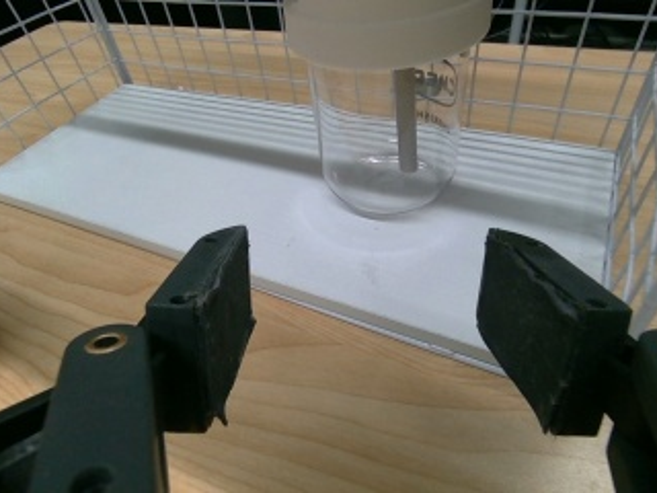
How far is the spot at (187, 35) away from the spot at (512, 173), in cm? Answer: Roughly 41.9cm.
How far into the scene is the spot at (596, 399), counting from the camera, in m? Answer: Roughly 0.074m.
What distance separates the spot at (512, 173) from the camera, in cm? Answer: Roughly 24.8cm.
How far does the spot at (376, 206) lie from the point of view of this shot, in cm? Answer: Roughly 22.6cm.
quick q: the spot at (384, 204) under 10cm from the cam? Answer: Nope.
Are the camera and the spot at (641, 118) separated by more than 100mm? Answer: Yep.
